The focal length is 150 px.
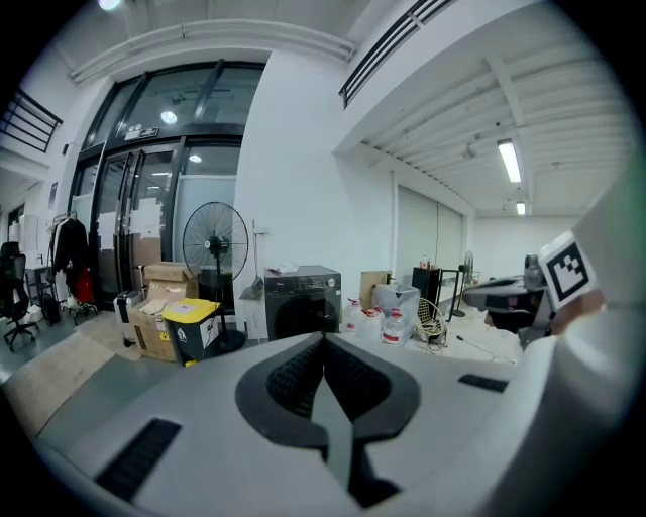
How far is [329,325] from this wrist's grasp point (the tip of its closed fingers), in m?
1.226

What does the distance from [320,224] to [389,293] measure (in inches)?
51.53

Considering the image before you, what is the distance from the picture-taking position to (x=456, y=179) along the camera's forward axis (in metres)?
2.447

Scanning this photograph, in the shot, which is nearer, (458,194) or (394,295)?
(394,295)

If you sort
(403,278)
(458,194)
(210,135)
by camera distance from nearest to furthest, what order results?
(210,135) → (403,278) → (458,194)

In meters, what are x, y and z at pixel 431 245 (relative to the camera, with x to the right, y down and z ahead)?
(2.585, -0.281, 3.160)

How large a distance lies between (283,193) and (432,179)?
3.190 meters

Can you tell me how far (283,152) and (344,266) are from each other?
1.710 meters

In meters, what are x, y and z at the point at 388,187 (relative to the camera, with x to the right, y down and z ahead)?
(1.118, -1.201, 2.343)

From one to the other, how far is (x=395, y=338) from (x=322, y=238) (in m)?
1.536

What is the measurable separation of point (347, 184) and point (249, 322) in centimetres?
220.1

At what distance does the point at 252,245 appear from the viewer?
1.625m

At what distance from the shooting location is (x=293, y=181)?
5.752 feet

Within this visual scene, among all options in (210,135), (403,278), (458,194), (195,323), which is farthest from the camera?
(458,194)

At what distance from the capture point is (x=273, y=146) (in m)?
1.613

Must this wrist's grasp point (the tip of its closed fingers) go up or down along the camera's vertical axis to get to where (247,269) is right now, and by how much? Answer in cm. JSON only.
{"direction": "down", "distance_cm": 7.6}

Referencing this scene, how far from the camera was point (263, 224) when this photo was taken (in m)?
1.674

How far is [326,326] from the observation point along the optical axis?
120.9 centimetres

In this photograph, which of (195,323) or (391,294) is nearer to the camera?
(195,323)

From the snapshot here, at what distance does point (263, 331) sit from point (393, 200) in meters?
2.741

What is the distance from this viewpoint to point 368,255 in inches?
89.30

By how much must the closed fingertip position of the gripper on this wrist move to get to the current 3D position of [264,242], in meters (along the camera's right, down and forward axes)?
(-0.672, -0.225, 1.584)

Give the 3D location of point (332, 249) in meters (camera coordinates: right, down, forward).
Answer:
(0.136, -0.104, 2.025)

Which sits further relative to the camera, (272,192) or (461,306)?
(461,306)

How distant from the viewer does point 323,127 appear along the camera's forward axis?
1824 millimetres

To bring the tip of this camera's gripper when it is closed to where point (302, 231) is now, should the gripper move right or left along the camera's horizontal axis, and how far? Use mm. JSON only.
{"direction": "left", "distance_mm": 256}

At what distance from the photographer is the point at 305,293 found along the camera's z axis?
3.649ft
